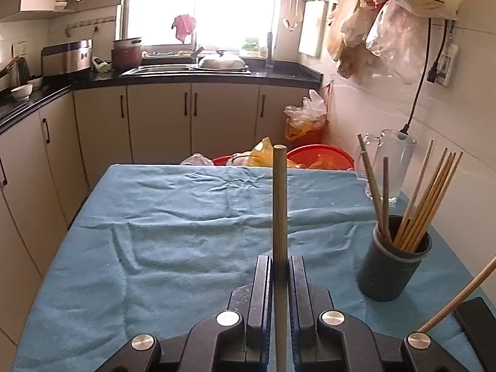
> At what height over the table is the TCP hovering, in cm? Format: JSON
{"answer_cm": 20}
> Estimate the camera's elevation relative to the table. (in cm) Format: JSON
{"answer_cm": 30}
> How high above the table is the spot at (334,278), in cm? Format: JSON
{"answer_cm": 0}
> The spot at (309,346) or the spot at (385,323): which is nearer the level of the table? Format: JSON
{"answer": "spot at (385,323)"}
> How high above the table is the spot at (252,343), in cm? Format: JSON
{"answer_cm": 22}
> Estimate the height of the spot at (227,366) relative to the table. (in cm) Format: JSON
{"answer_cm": 22}
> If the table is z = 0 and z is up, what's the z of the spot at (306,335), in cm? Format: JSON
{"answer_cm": 22}
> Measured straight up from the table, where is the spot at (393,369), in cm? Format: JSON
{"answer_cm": 23}
